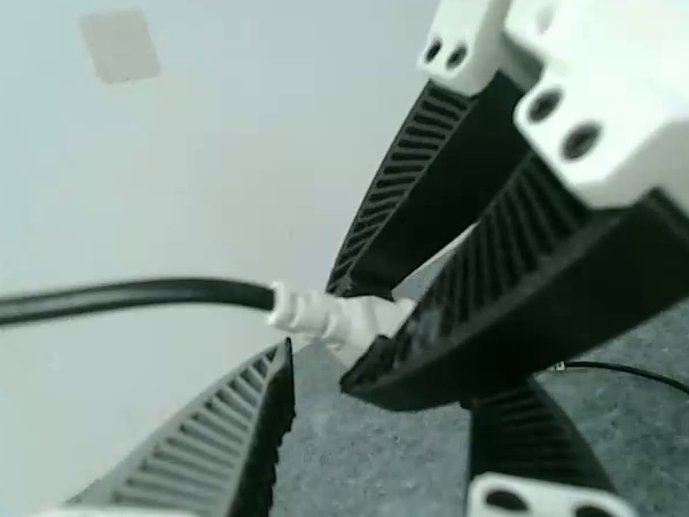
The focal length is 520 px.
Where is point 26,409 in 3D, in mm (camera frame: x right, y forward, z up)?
(-279, 456, -133)

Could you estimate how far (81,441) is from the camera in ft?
1.589

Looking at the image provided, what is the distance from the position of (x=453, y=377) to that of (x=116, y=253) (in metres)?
0.449

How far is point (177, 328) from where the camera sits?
0.522m

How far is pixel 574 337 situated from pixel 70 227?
46.9 centimetres

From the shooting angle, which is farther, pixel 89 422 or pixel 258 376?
pixel 89 422

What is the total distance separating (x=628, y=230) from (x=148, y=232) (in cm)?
47.9

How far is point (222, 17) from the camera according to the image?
51.7 cm

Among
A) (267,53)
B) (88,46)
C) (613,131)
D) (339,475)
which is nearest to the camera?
(613,131)

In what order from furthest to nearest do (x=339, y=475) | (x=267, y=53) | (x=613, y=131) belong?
(x=267, y=53), (x=339, y=475), (x=613, y=131)

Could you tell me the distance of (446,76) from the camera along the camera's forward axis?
13.6cm

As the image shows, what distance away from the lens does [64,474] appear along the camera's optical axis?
478mm

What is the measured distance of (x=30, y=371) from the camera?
0.455m

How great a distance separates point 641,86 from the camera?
0.257 feet

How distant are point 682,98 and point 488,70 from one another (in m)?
0.064

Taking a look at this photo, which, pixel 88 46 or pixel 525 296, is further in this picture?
pixel 88 46

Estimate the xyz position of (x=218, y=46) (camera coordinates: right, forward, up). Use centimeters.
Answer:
(-12.5, 51.6, 21.0)

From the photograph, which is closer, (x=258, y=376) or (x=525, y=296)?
(x=525, y=296)

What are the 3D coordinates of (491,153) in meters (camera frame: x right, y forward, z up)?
(0.039, 0.137, 0.028)

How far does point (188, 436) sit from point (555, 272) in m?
0.068

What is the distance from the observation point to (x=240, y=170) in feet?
1.771

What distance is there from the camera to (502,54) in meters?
0.130

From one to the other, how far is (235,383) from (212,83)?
47.0cm
